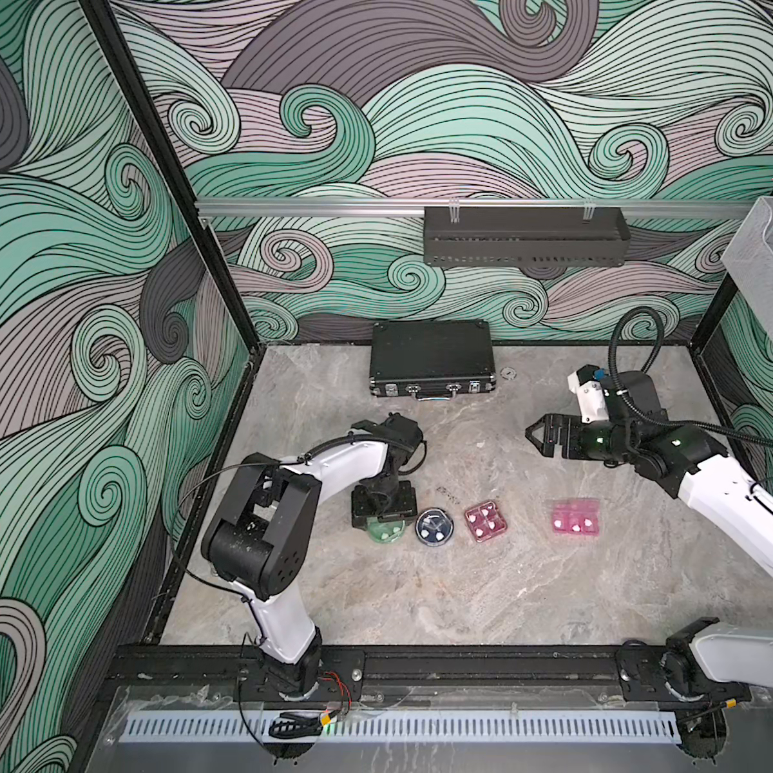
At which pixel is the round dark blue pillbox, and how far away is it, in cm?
(433, 526), 90.1 cm
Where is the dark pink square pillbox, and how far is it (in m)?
(485, 520), 0.910 m
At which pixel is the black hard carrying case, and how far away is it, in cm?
(440, 361), 113.1 cm
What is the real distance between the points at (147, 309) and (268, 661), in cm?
64.0
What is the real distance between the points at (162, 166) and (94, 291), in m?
0.31
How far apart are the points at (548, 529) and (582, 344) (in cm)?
54.6
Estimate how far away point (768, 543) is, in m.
0.47
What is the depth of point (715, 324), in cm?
119.7
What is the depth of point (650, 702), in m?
0.73
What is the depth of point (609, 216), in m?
0.96
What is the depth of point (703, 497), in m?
0.52
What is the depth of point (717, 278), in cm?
113.6
